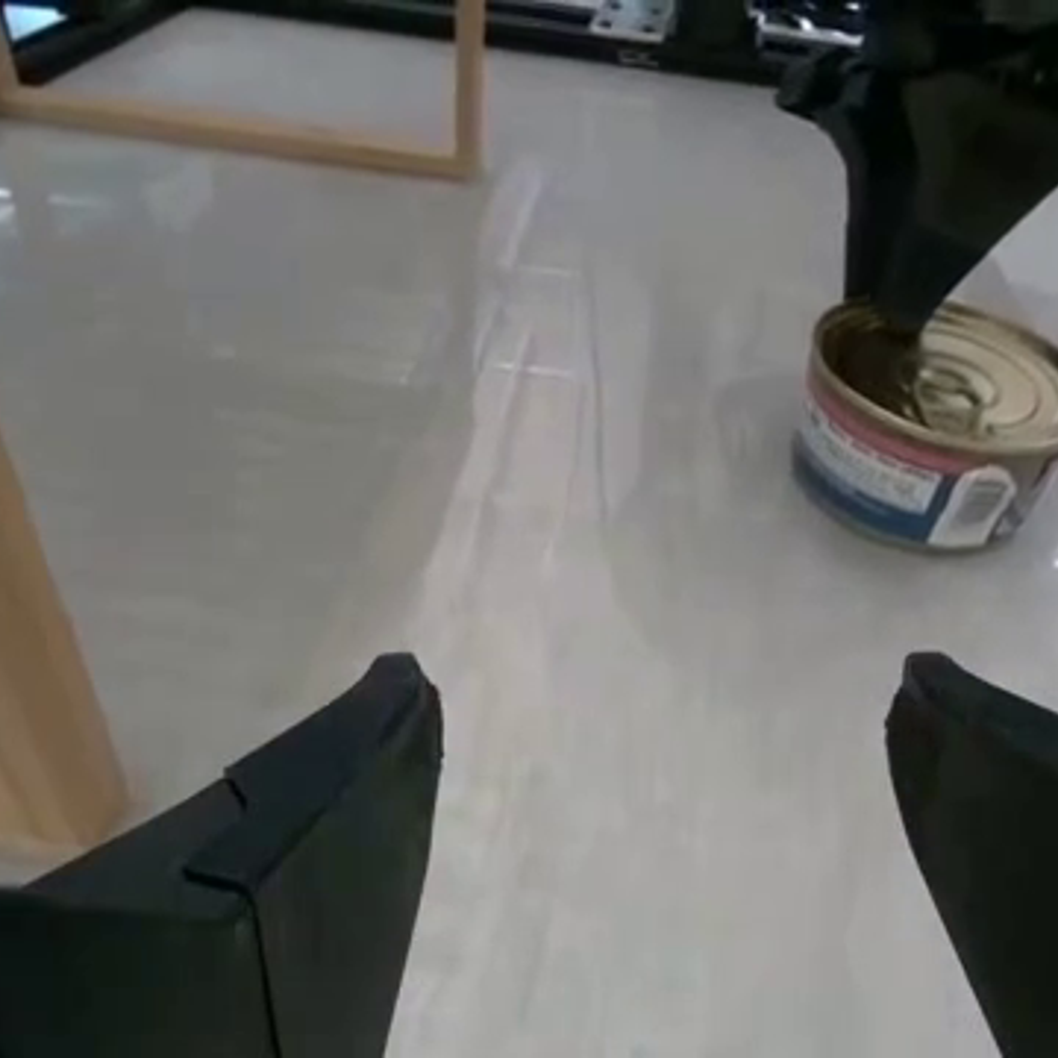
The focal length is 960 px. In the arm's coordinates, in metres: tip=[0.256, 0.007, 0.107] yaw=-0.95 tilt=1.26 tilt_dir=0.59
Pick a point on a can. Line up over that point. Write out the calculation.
Can: at (950, 427)
Spot straight below the gripper: below the image
Gap right in the image ≈ 0.097 m
Gap up in the image ≈ 0.147 m
Image right, in the arm's axes = (cos(yaw), sin(yaw)) = (cos(-0.95), sin(-0.95)) = (0.582, -0.813)
Image up, in the arm's axes = (-sin(yaw), cos(yaw)) = (0.813, 0.582)
Move = gap right × image right + gap up × image up = 0.097 × (0.582, -0.813) + 0.147 × (0.813, 0.582) = (0.176, 0.007) m
New position = tip + move = (0.256, 0.007) + (0.176, 0.007) = (0.432, 0.014) m
Distance to move = √(0.176² + 0.007²) = 0.176 m
Lined up before the move (within 0.02 m)? 0.176 ≥ 0.02, so no
